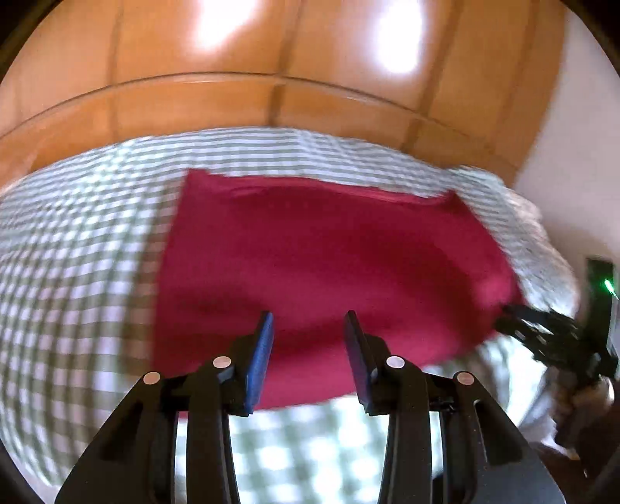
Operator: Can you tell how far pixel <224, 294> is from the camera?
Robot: ~17.1 cm.
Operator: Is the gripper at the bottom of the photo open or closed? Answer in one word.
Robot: Open
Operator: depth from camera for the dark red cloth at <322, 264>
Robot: ~21.0 cm.
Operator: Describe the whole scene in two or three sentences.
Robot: A dark red cloth lies on a green and white checked covering, with a shiny orange-brown wooden panel behind it. Black gripper jaws with blue parts reach in from the bottom edge. At the right, another dark gripper with a small green light is at the edge of the cloth.
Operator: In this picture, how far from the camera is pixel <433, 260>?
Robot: ~24.8 cm.
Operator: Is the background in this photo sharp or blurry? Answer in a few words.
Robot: Somewhat blurry
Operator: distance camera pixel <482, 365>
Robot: ~18.1 cm.
